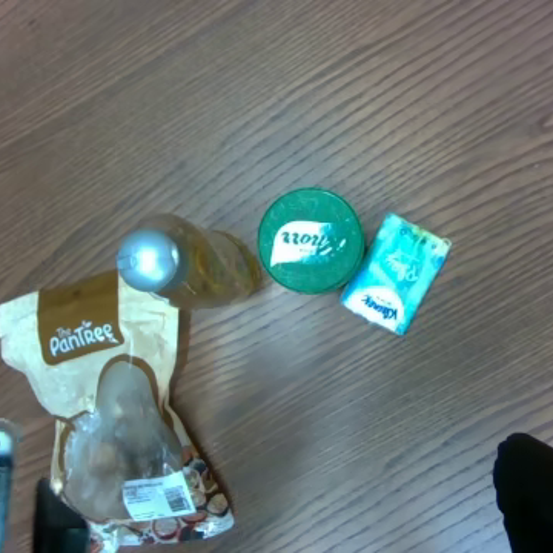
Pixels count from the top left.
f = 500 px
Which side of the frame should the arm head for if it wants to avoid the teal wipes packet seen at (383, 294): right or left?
left
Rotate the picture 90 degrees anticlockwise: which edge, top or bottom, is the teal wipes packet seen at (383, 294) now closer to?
top
